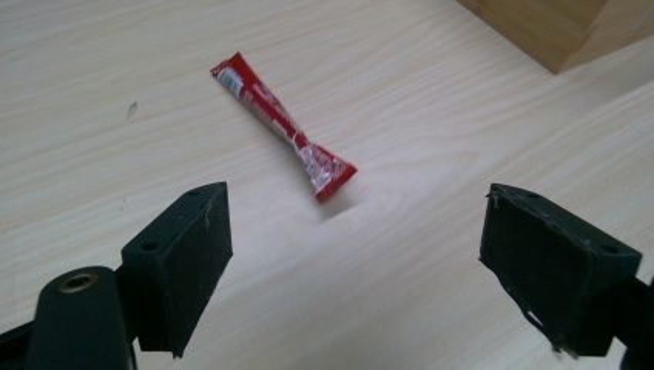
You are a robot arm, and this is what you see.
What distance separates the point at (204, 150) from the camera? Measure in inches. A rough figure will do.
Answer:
It's about 8 inches away.
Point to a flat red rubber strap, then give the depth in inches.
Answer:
I don't see any flat red rubber strap in this image.
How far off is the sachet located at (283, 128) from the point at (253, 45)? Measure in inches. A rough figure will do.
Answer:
~4 inches
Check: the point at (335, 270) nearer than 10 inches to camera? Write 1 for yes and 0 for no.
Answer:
1
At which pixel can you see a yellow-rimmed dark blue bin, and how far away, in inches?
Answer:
There isn't a yellow-rimmed dark blue bin in this view.
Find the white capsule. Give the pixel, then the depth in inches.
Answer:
I can't answer that: there isn't a white capsule in the photo.
